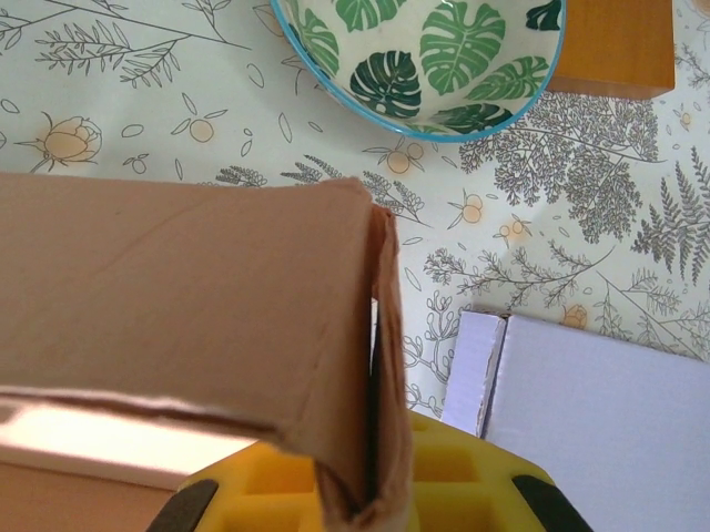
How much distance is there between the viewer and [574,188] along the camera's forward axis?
9.81 inches

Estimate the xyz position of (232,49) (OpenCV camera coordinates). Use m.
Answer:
(-0.053, -0.091, 0.181)

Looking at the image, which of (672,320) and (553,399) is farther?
(672,320)

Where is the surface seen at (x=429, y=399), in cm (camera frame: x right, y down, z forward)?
(3.6, 6.7, 21.6)

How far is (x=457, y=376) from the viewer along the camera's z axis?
0.205m

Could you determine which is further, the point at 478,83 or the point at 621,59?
the point at 621,59

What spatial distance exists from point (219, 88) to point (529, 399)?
0.631 ft

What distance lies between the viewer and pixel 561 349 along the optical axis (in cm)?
20.2

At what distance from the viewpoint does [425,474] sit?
0.072 meters

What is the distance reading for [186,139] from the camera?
175mm

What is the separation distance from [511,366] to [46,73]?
0.721ft

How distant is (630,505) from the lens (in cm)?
22.5

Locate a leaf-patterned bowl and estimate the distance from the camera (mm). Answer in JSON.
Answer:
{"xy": [427, 57], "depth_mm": 202}

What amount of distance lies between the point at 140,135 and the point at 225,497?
153 mm

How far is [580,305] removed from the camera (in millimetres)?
252

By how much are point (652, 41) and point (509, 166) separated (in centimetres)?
11.7

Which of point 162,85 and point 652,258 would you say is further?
point 652,258

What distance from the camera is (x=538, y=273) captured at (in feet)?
0.788
